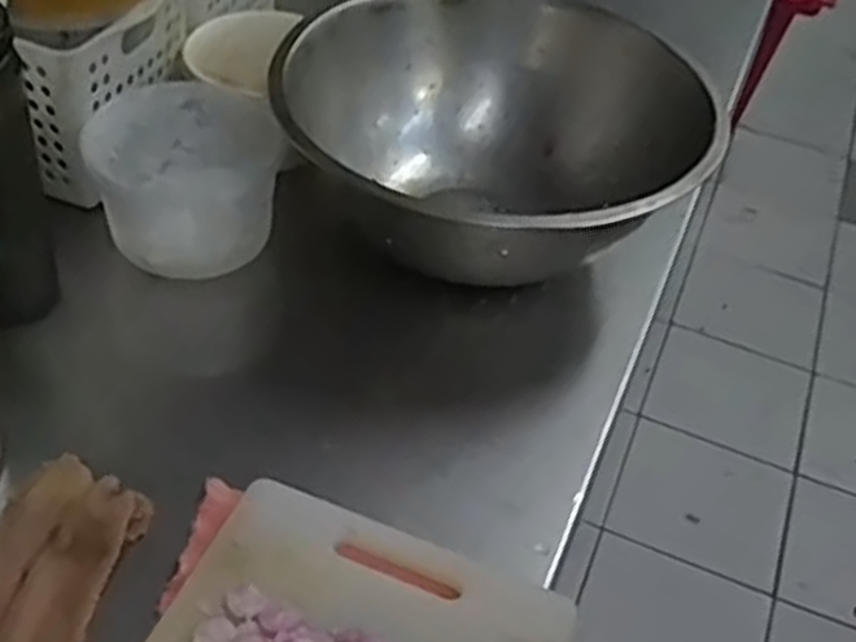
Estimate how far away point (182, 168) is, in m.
0.705
